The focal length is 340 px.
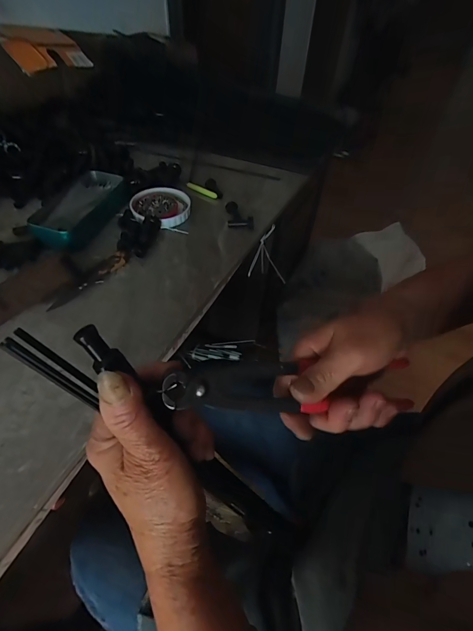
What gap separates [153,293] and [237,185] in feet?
0.929

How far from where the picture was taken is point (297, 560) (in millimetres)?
358

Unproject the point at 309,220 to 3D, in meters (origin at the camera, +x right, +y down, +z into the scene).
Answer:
(0.213, -0.276, 0.987)

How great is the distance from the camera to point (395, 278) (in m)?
0.820

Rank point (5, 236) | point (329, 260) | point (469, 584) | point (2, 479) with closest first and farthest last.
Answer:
point (469, 584), point (2, 479), point (5, 236), point (329, 260)

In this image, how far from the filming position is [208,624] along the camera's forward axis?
18.7 centimetres

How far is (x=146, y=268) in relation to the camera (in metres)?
0.443

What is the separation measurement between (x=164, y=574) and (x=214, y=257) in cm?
34.9

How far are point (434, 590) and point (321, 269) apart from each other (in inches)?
38.36

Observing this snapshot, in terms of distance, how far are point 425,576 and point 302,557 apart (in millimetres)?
182

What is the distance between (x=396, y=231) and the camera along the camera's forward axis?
788mm

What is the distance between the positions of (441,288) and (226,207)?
0.348 m

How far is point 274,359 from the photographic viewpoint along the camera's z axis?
1257mm

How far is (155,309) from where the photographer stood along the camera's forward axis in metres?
0.400

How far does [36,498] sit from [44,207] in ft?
1.395

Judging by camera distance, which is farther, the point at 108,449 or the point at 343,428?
the point at 343,428

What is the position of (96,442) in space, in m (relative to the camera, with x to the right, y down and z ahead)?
(-0.088, 0.079, 0.212)

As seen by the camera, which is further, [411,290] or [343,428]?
[411,290]

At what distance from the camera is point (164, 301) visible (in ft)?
1.340

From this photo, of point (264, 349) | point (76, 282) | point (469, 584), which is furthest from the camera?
point (264, 349)

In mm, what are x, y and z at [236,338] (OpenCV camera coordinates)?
(-1, 88, 1307)

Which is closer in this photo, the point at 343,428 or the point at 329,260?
the point at 343,428

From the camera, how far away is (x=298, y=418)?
24.8 cm
